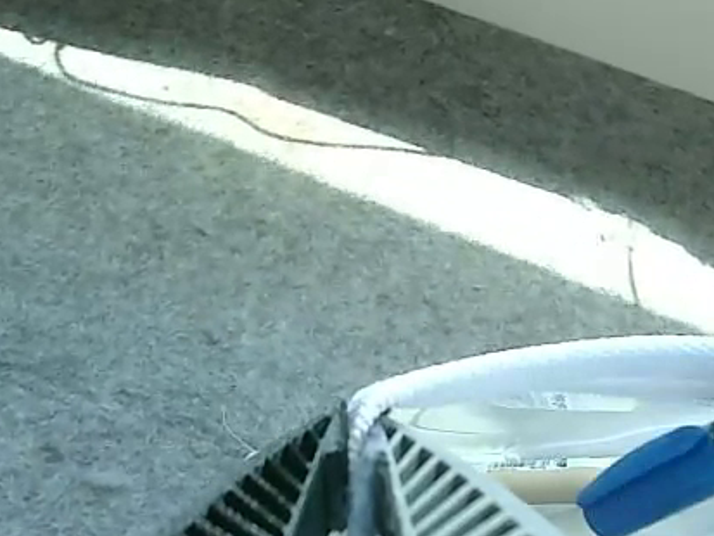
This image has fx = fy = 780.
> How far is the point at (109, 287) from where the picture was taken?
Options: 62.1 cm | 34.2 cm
34.2 cm
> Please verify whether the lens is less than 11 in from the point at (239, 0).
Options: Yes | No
No
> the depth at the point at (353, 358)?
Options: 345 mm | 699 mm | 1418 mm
345 mm
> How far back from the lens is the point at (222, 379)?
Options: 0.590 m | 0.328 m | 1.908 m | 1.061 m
0.328 m
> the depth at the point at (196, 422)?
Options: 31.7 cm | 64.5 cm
31.7 cm
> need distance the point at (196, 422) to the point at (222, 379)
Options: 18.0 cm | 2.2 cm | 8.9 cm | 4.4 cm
2.2 cm
